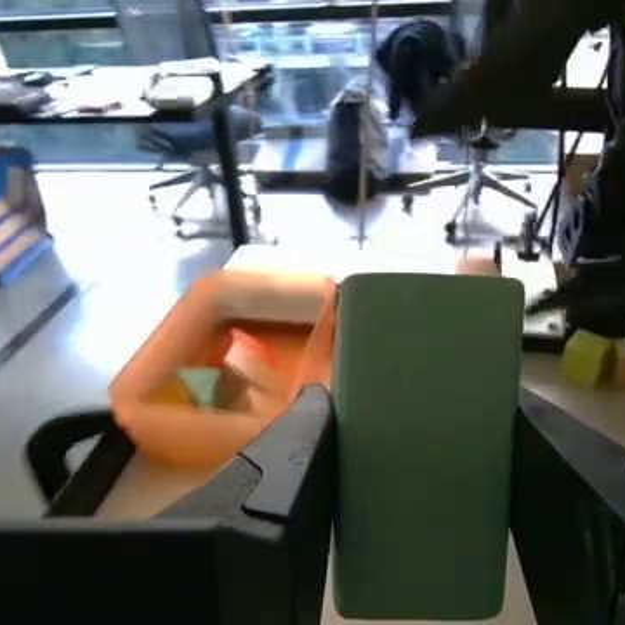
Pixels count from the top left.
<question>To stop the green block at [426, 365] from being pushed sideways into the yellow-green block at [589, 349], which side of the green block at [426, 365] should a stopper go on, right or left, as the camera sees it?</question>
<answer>Right.</answer>
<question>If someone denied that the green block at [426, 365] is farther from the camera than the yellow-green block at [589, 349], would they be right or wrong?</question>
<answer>Right.</answer>
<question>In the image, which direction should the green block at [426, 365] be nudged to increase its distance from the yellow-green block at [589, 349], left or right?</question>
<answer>Left.</answer>
